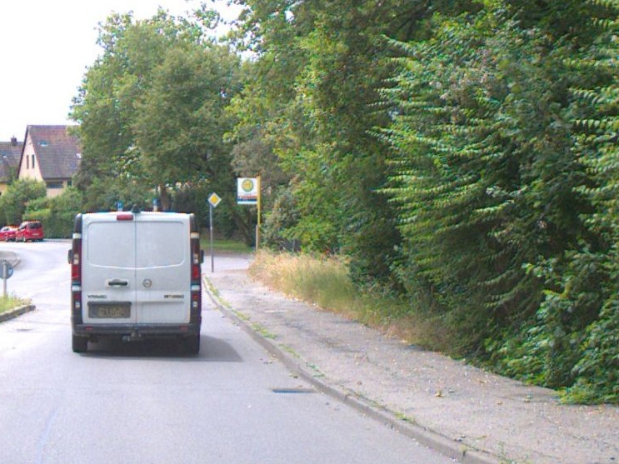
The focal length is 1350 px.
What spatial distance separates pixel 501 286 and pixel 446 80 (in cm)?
249

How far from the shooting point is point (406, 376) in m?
15.2

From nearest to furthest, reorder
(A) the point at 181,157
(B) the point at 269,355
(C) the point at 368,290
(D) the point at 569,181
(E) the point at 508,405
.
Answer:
1. (E) the point at 508,405
2. (D) the point at 569,181
3. (B) the point at 269,355
4. (C) the point at 368,290
5. (A) the point at 181,157

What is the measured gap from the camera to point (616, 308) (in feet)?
40.4

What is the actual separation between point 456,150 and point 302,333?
6932 mm

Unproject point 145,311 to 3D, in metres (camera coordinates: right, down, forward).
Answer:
(-2.21, 1.02, 18.05)

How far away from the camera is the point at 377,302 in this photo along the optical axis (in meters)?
22.2

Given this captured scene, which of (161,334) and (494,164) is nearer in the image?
(494,164)

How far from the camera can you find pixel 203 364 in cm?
1780

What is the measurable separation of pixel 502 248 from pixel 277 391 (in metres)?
3.52

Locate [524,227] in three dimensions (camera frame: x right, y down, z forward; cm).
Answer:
(227, -5, 1473)

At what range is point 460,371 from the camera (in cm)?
1546

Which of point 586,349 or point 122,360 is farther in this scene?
point 122,360

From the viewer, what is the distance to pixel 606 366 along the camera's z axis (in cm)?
1281

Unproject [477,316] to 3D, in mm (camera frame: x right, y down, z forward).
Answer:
(2139, 1033, 17637)

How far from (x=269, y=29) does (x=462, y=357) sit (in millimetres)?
10875

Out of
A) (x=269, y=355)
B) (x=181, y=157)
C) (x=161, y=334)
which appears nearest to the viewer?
(x=161, y=334)

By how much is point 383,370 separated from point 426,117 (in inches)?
157

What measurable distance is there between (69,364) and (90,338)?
1.14 metres

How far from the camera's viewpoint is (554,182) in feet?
45.9

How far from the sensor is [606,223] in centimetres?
1236

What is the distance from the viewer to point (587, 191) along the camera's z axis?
1320 cm

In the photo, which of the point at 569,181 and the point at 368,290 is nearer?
the point at 569,181
